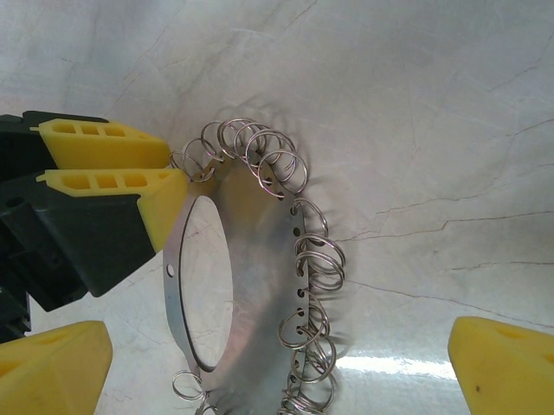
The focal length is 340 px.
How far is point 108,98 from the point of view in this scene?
0.808 feet

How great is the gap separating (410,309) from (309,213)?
5.8cm

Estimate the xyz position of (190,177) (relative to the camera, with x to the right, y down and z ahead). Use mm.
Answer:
(-49, -18, 202)

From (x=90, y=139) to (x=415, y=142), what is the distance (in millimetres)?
151

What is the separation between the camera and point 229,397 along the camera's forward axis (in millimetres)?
210

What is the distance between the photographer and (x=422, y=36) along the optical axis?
11.7 centimetres

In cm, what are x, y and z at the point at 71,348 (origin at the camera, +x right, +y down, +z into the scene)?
(-4.7, 3.3, 7.8)

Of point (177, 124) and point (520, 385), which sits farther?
point (177, 124)

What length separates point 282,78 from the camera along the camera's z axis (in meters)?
0.154

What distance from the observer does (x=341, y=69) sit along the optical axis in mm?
136

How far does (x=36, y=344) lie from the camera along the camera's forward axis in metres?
0.077

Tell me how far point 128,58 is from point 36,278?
15.4 centimetres

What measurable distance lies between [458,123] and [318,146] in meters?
0.055

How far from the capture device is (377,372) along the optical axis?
14.7cm

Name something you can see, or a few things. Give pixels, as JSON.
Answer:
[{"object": "keyring", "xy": [320, 268]}]

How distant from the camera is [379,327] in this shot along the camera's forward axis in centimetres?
14.3

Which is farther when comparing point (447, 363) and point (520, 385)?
point (447, 363)

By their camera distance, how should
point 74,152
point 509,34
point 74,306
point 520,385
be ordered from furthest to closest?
point 74,306
point 74,152
point 509,34
point 520,385
